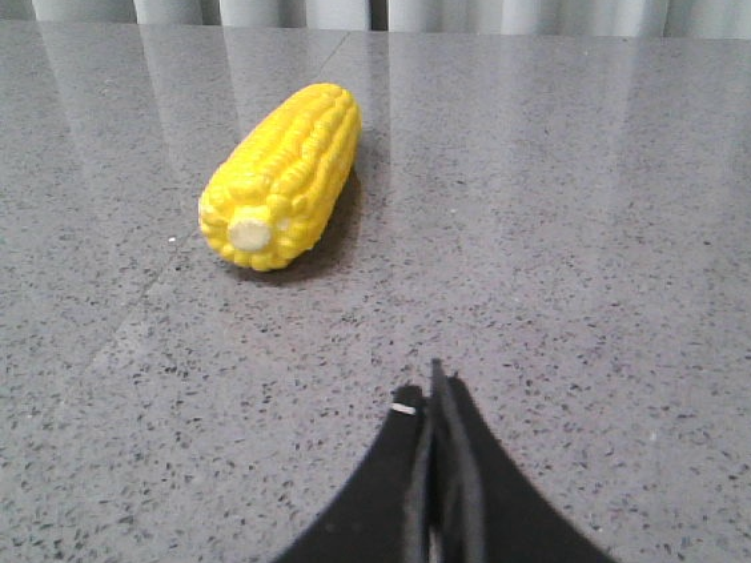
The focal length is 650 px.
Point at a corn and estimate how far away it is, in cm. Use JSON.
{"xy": [281, 176], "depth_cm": 25.4}
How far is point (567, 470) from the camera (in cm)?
18.7
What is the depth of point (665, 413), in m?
0.207
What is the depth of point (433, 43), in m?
0.630
